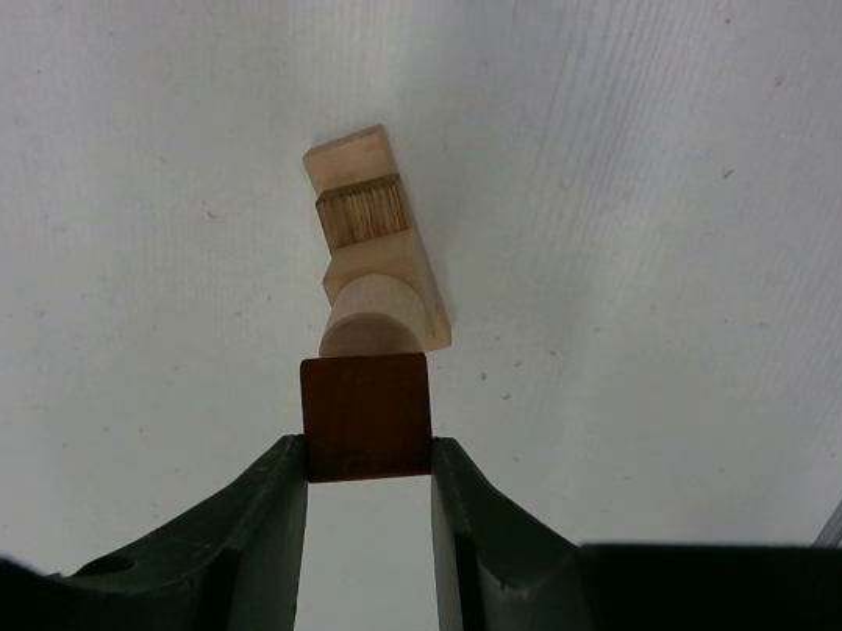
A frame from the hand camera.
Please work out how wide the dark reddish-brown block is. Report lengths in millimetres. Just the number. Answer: 30
